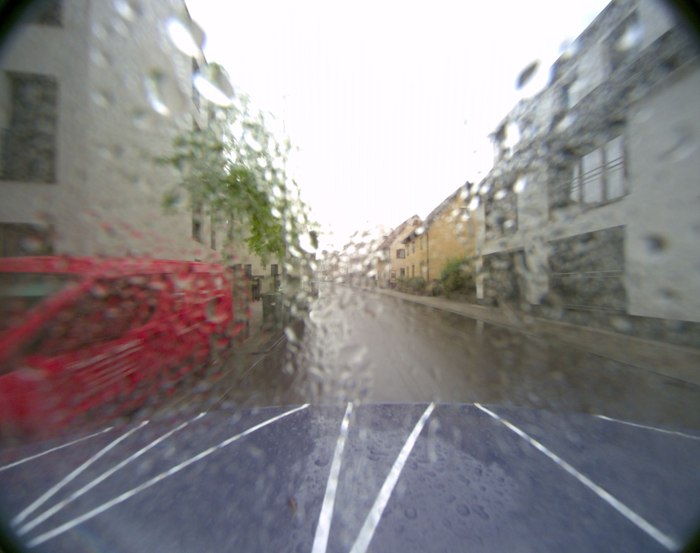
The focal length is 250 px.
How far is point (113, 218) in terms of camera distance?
633 centimetres

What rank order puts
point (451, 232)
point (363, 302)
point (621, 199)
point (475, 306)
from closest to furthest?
1. point (621, 199)
2. point (475, 306)
3. point (363, 302)
4. point (451, 232)

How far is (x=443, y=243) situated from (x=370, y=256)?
30.0 meters

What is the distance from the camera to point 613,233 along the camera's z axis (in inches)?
246

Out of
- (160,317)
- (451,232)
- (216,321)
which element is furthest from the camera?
(451,232)

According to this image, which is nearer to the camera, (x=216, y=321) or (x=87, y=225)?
(x=216, y=321)

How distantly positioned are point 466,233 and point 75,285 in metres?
23.6

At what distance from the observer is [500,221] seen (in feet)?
38.9

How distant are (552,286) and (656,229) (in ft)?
10.1

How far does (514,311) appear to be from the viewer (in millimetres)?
10935

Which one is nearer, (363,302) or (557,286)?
(557,286)

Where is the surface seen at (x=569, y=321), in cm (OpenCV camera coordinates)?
(676, 133, 763)

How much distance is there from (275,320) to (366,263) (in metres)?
44.9

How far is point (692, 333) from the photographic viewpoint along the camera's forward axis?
4.85 m

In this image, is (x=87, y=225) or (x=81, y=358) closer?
(x=81, y=358)

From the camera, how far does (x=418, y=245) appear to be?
24.2m

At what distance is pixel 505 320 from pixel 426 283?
12455 mm

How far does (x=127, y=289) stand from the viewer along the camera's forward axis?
8.37 ft

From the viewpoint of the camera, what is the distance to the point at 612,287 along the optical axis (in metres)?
6.43

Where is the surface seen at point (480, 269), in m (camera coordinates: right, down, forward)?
(6.70, -0.51, 12.73)

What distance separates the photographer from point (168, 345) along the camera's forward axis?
9.50 ft

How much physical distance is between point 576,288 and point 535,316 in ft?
6.18

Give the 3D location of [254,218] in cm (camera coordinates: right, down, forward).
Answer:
(-210, -133, 534)
